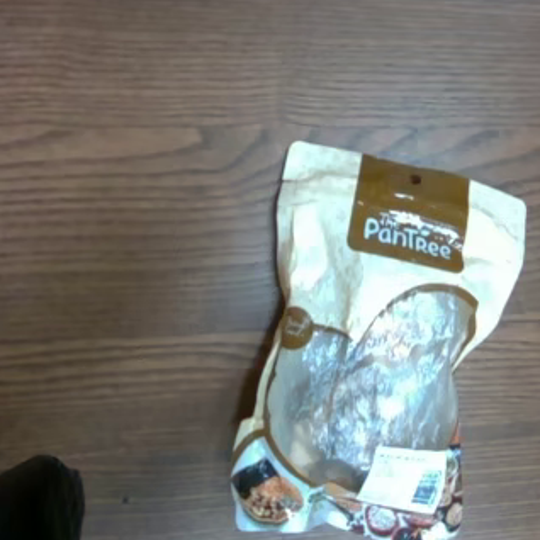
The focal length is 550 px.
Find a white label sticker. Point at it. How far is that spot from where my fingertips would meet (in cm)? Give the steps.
Where the fingertips would meet: pixel (334, 490), depth ≈ 9.5 cm
White label sticker: pixel (406, 479), depth ≈ 31.0 cm
Forward = object depth - fingertip depth = 31.0 - 9.5 = 21.5 cm
Right of the fingertips ≈ 3.9 cm
Down from the fingertips ≈ 7.0 cm
Distance = √(forward² + right² + down²) = √(21.5² + 3.9² + 7.0²) = 22.9 cm
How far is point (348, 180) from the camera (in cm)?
32.2
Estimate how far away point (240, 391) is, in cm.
33.5
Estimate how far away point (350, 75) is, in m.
0.340
